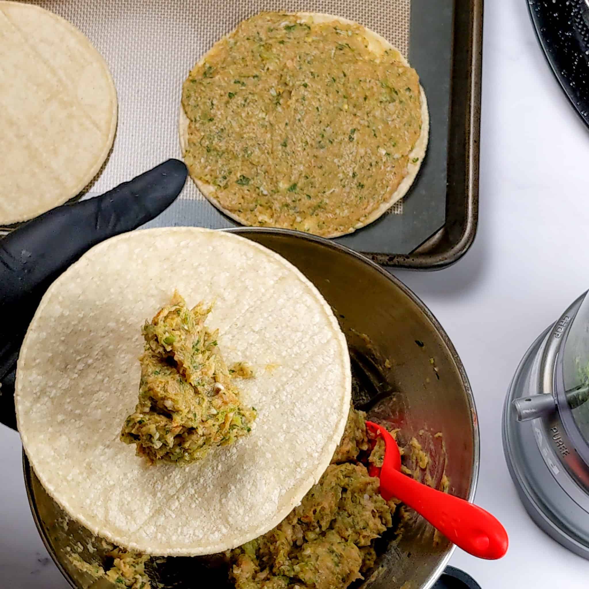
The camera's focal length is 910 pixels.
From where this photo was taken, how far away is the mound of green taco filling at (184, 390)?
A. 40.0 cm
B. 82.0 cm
A.
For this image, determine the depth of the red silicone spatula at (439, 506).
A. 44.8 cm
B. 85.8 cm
A.
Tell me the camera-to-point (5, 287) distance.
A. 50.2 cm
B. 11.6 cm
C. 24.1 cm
A.
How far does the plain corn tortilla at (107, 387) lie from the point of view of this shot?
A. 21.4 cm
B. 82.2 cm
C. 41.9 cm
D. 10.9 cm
C.
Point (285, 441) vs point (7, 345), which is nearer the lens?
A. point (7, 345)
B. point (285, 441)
B.
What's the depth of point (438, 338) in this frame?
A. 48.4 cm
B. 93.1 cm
A.
